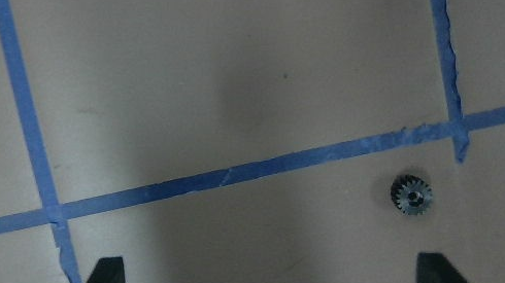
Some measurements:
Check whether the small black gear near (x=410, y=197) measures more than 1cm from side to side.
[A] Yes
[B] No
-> [A] Yes
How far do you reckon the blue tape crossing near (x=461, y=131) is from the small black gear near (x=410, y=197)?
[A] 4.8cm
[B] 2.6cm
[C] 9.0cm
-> [A] 4.8cm
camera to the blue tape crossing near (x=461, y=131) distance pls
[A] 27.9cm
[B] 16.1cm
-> [A] 27.9cm
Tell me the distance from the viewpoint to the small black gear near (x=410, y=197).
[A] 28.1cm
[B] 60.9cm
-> [A] 28.1cm
